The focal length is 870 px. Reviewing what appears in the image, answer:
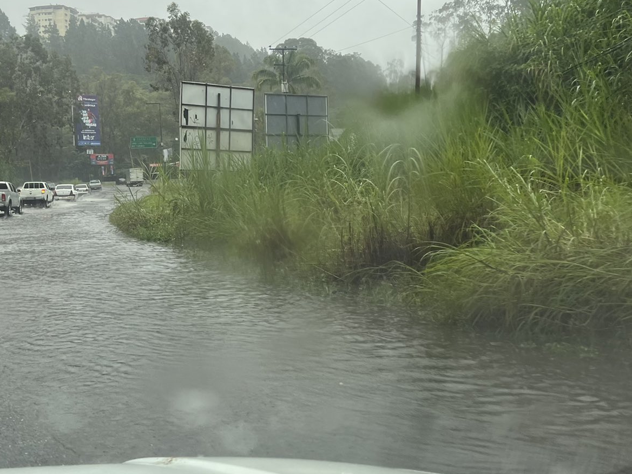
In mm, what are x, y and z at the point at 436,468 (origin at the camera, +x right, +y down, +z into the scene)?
(617, 1187, 4571)

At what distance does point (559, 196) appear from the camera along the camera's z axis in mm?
9123

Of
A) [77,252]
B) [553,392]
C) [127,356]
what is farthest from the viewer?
[77,252]

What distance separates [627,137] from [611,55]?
432 cm

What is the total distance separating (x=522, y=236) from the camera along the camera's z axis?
866 cm

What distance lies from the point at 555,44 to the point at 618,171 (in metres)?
6.79

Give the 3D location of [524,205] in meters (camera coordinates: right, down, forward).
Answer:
(2.04, -0.31, 8.73)

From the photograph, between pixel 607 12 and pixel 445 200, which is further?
pixel 607 12

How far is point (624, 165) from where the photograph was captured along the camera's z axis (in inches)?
367

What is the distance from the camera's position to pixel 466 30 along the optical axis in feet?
57.0

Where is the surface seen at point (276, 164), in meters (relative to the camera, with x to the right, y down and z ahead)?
(-0.76, -1.39, 16.72)

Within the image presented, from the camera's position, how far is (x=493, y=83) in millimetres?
16582

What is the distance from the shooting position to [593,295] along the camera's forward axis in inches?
305

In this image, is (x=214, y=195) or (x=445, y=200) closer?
(x=445, y=200)

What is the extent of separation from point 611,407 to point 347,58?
510 inches

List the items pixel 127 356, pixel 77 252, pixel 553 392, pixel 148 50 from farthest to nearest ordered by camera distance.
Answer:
1. pixel 148 50
2. pixel 77 252
3. pixel 127 356
4. pixel 553 392

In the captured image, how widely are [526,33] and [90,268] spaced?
917 cm

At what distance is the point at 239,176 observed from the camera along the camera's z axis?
17.6m

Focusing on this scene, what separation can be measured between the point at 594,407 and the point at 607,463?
117 cm

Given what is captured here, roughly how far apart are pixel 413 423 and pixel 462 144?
630cm

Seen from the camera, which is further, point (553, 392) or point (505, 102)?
point (505, 102)

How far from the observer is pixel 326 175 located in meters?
13.9

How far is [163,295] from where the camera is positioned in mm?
11297
